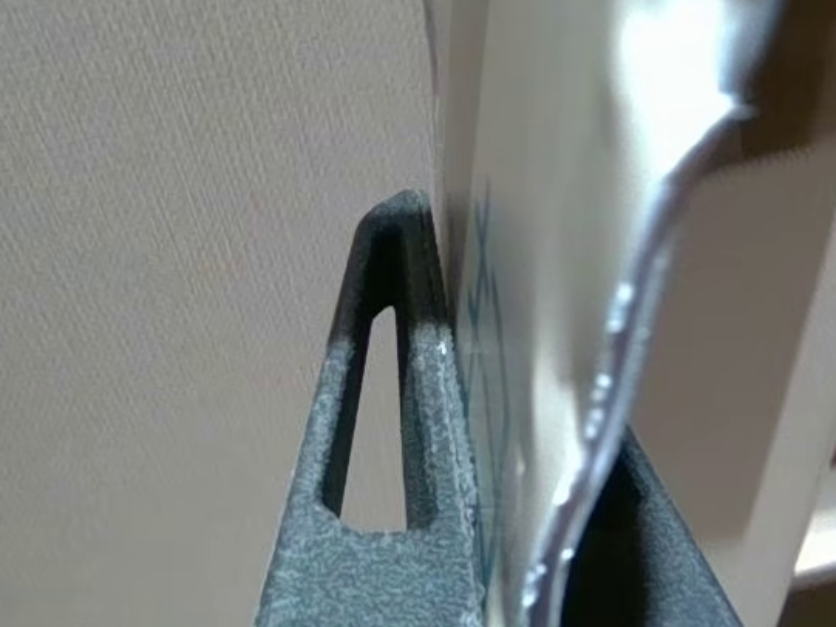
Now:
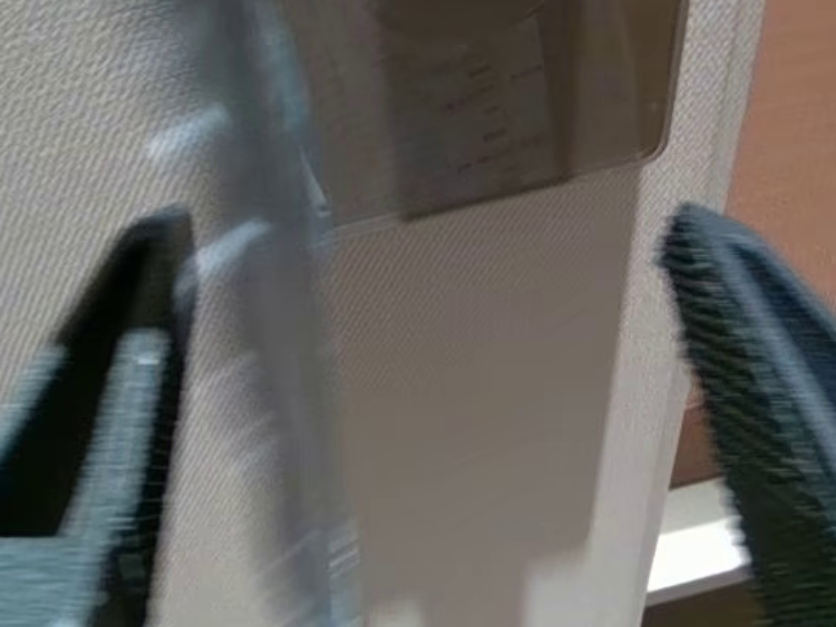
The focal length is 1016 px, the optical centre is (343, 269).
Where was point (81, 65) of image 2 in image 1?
[322, 27]
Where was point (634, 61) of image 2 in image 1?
out of view
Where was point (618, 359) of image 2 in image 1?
[808, 334]
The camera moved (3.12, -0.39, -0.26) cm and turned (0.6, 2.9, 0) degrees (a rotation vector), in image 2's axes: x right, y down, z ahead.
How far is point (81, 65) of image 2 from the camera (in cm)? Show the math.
Match in image 1: (322, 27)
Lens distortion: small
With the camera's turn undone = (322, 27) rotated by (-0.6, -2.9, 0) degrees = (271, 38)
Shift in x = 271 - 81 = 190 px
Pixels from centre = 271 - 343 = -72 px
Depth = (focal length * move right - pixels from centre * move ahead) / shift = (1016 * 3.12 - (-72) * (-0.26)) / 190 = (3169.92 - 18.72) / 190 = 3151.2 / 190 = 16.6 cm
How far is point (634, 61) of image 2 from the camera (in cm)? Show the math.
Match in image 1: out of view, so can't triangulate
Estimated depth: about 16.7 cm
